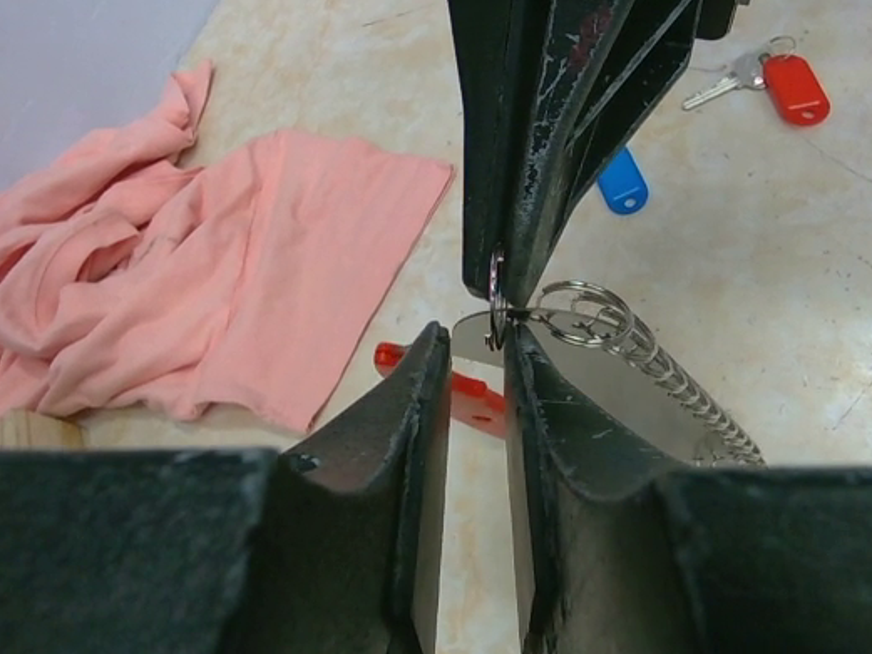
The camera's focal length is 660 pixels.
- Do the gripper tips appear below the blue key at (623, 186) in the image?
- Yes.
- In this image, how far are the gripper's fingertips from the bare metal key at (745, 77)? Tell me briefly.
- Around 26.4 cm to the bare metal key at (745, 77).
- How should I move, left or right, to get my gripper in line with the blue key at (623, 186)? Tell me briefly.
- Right for the blue key at (623, 186).
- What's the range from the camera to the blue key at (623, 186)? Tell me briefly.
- 33.7 cm or so.
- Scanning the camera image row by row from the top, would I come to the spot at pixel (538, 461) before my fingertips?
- No.
